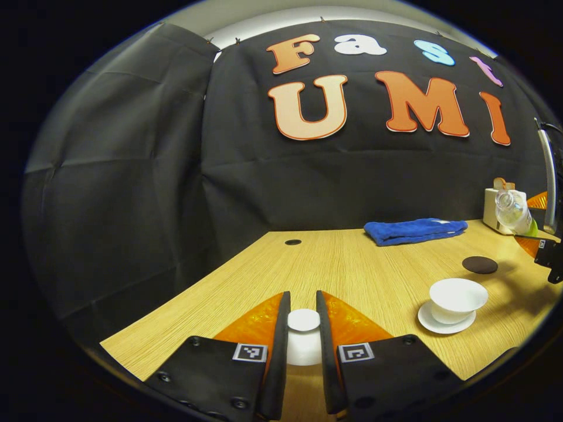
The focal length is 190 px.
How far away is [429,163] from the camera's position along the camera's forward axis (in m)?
0.491

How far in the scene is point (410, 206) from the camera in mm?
561

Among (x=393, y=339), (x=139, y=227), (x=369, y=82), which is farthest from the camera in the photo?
(x=369, y=82)

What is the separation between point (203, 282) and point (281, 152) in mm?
533

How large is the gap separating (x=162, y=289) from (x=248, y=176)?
0.540 metres

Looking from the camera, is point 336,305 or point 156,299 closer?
point 336,305

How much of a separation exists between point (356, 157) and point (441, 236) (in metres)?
0.414

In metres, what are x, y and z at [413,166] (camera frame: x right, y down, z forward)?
(0.455, -0.181, 0.520)

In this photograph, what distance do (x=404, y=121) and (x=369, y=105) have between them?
0.143 metres

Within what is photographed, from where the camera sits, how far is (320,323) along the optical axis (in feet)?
0.299

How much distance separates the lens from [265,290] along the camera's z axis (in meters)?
0.327

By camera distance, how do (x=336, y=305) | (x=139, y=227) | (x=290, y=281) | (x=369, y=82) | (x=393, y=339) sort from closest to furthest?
1. (x=393, y=339)
2. (x=336, y=305)
3. (x=290, y=281)
4. (x=139, y=227)
5. (x=369, y=82)

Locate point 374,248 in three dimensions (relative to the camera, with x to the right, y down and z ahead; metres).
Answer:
(0.259, 0.119, 0.471)

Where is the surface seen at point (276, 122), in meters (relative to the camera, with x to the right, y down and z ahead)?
(-0.026, -0.375, 0.633)

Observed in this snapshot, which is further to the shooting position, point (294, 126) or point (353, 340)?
point (294, 126)

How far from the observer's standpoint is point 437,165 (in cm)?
48.0

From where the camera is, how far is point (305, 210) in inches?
26.98

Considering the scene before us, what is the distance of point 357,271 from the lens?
1.179 ft

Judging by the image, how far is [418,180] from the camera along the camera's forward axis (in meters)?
0.526

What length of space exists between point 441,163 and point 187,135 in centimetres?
92.5

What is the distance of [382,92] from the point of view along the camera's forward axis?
481 mm

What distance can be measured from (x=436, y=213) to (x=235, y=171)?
787 mm
